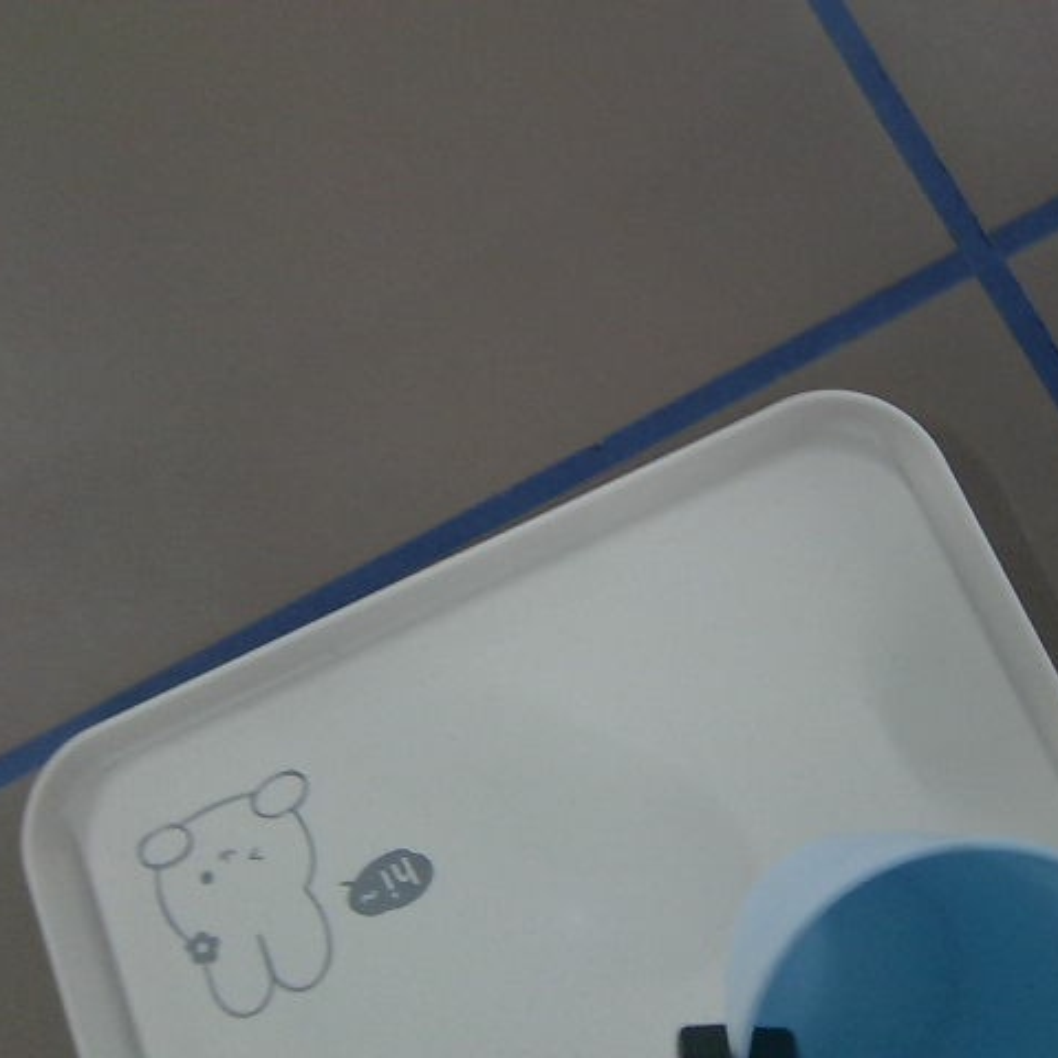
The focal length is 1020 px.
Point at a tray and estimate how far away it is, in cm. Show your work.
Position in the image: (512, 708)
Endpoints: (34, 904), (1043, 648)
Span in the image = √((1043 - 34)² + (904 - 648)²) = 1041 px
Real span ≈ 31.6 cm
Distance from the camera = focal length · real span / span in the image = 1020 · 31.6 / 1041 = 31.0 cm
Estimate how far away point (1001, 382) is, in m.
0.310
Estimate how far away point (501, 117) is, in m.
0.350
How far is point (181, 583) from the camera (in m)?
0.340
